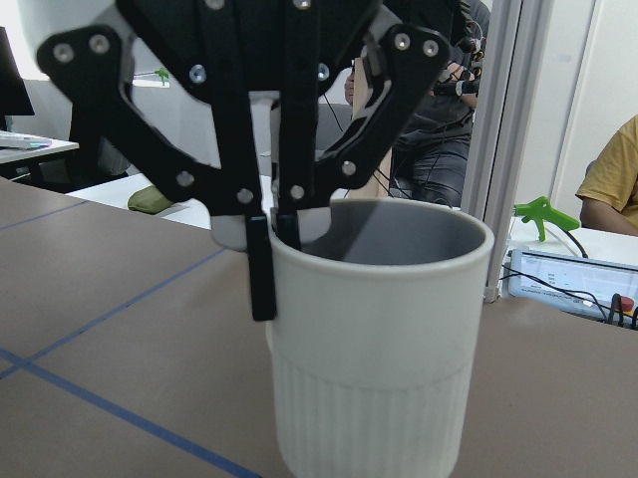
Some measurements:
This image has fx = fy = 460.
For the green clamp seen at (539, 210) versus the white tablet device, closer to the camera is the white tablet device.
